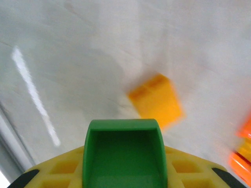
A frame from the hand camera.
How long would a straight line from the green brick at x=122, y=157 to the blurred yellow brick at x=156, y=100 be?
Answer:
Approximately 2.0 in.
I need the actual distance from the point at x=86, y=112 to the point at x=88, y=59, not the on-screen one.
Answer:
Approximately 1.6 in.
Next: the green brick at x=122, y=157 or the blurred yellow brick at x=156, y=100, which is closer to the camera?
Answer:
The green brick.
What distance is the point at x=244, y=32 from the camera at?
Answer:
Approximately 5.0 in.
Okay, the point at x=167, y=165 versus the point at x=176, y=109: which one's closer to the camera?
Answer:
The point at x=167, y=165.
